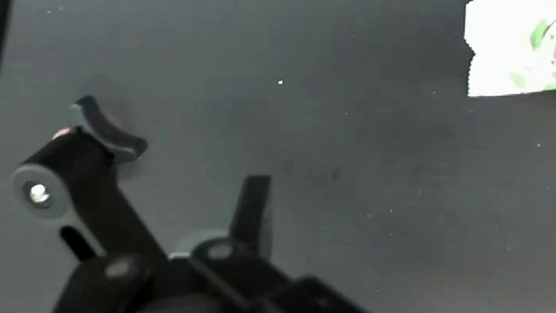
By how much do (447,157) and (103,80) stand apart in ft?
0.91

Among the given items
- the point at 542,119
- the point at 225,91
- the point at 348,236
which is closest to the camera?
the point at 542,119

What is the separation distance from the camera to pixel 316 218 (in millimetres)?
474

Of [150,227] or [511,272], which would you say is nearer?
[511,272]

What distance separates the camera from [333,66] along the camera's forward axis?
1.339 feet

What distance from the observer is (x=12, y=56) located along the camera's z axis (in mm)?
482

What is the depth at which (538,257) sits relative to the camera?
1.422 feet

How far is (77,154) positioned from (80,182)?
0.039 ft

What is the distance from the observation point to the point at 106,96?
1.559 feet

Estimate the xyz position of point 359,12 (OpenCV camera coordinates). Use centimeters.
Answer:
(5.6, -9.9, 38.4)

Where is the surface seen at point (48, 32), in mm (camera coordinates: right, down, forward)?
(-180, -98, 462)

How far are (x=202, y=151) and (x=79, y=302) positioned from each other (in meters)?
0.38

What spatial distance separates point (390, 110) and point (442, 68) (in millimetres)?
48

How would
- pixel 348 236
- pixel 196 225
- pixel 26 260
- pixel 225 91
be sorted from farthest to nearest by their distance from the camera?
1. pixel 26 260
2. pixel 196 225
3. pixel 348 236
4. pixel 225 91

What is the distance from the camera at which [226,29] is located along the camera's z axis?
41.8 centimetres

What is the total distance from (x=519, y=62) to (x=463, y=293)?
0.22 meters

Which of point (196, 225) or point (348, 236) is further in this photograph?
point (196, 225)

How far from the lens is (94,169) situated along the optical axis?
22.9 cm

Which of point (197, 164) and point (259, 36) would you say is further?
point (197, 164)

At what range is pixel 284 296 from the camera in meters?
0.10

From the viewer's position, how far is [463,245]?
447 mm

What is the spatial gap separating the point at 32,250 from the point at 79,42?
0.780ft

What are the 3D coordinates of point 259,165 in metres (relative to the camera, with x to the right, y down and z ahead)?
(-0.014, 0.007, 0.465)
